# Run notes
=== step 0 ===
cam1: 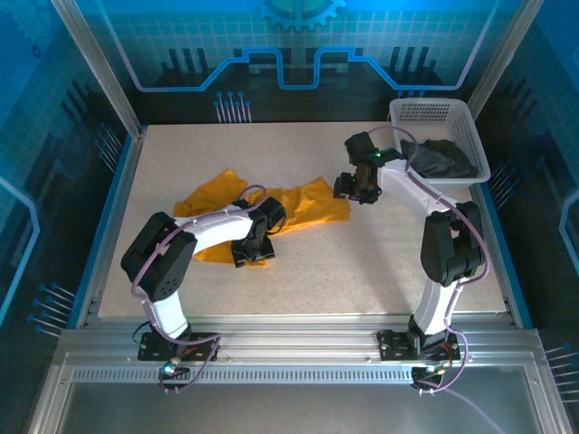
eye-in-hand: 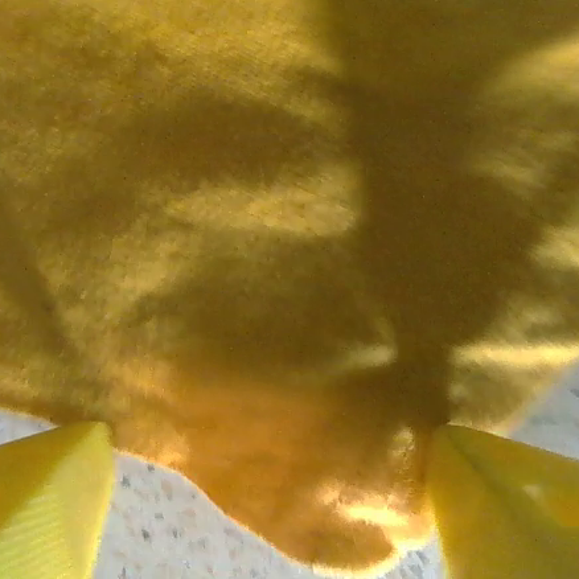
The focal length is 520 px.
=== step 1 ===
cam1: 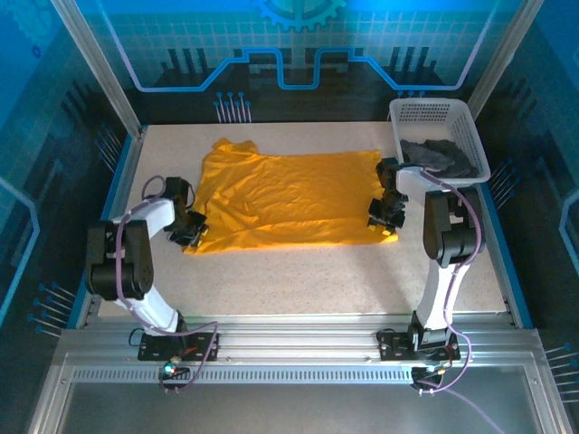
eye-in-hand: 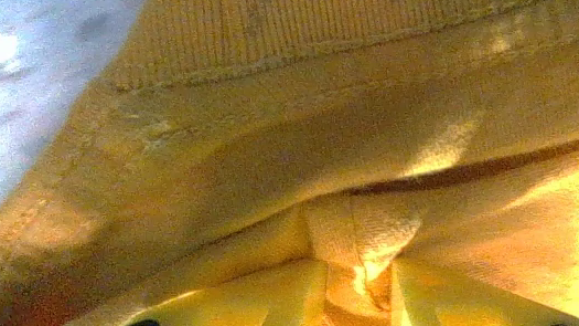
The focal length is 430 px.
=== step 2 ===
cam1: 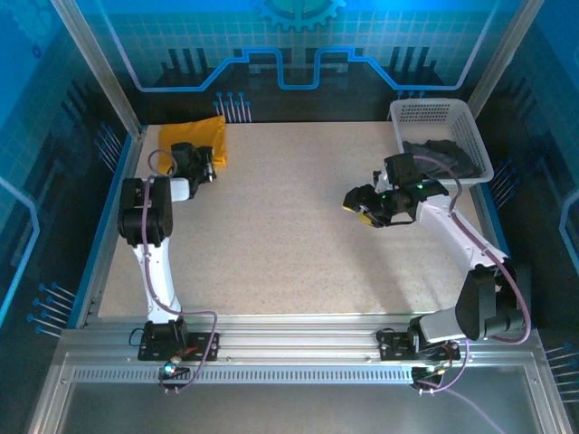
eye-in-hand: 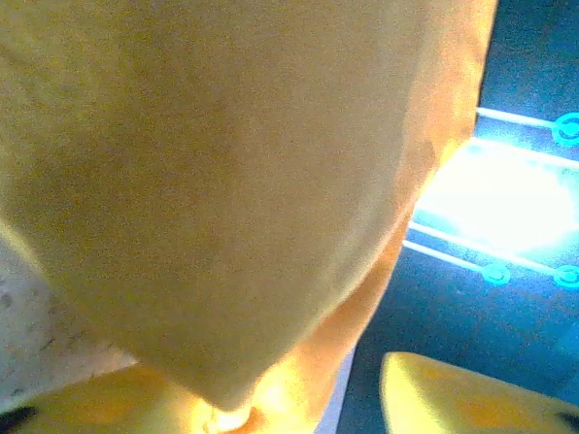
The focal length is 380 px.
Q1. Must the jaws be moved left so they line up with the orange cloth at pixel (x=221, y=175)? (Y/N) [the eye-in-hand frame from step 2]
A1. Y

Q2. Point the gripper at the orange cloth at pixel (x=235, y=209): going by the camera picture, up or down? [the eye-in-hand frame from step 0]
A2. up

